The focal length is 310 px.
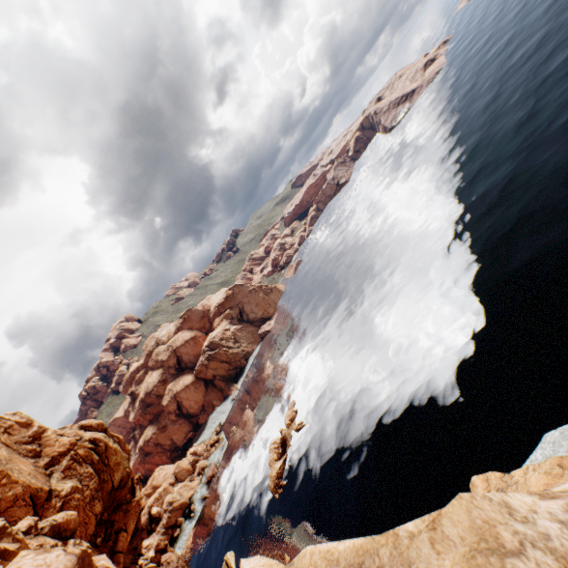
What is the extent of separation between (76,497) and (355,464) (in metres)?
35.1

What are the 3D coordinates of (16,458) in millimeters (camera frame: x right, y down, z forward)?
(-31836, 20872, 35777)

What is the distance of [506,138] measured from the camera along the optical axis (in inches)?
2153

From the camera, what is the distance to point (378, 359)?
47.6 m

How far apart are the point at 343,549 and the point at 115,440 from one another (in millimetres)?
57840

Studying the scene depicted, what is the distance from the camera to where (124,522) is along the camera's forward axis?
142 ft

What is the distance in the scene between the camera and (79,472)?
1564 inches

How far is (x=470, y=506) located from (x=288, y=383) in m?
69.1

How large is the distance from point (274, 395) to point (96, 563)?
226 ft

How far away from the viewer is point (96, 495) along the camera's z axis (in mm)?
39668

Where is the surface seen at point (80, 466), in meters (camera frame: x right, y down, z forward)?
(-27.27, 24.53, 40.36)

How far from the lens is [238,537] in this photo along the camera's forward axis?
50364 millimetres

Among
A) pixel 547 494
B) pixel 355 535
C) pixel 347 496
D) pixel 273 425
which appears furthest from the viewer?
pixel 273 425

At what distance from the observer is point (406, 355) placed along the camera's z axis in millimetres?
42849

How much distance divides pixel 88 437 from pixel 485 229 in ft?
214

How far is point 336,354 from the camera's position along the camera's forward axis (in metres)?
59.5

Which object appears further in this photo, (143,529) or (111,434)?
(143,529)

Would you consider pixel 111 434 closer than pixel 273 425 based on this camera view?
Yes

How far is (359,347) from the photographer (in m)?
54.0

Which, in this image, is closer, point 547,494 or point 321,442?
point 547,494

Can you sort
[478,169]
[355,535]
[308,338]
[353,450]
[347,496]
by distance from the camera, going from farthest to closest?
[308,338] → [478,169] → [353,450] → [347,496] → [355,535]

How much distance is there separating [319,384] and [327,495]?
20324 mm

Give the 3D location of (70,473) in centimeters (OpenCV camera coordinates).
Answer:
(-2762, 2460, 3879)
